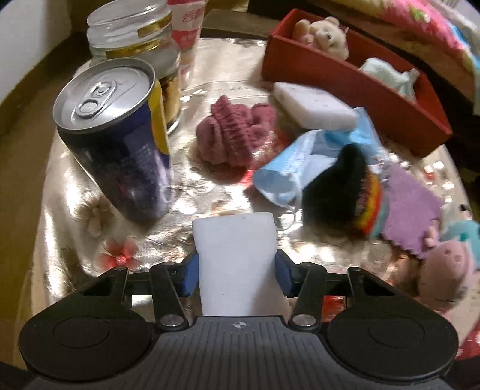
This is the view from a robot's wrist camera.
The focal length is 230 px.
**To set a cup down as far from the red box at (419, 126) as possible, which side of the image should it go on, right or left?
[a] right
[b] left**
b

**From which side of the photo should a sideways-moving cover start so that the pink plush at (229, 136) stays visible longer than the white sponge block at (317, 110), left or right?
[a] right
[b] left**
a

**If you flipped this picture across its vertical axis, on which side of the pink plush would the white sponge block at (317, 110) be: right or left?
[a] right
[b] left**
b

